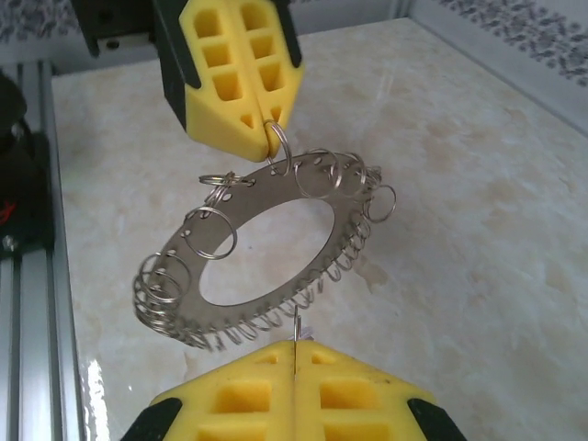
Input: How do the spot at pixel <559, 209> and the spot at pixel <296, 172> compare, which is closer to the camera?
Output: The spot at pixel <296, 172> is closer.
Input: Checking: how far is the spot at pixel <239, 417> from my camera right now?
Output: Looks like 5.9cm.
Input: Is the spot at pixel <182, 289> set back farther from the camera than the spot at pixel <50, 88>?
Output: No.
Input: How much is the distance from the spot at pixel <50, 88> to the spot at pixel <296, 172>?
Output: Somewhere around 58.0cm.
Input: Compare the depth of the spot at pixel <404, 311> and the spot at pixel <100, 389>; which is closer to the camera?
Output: The spot at pixel <100, 389> sits closer.
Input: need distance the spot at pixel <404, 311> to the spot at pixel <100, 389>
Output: It comes to 27.3cm.
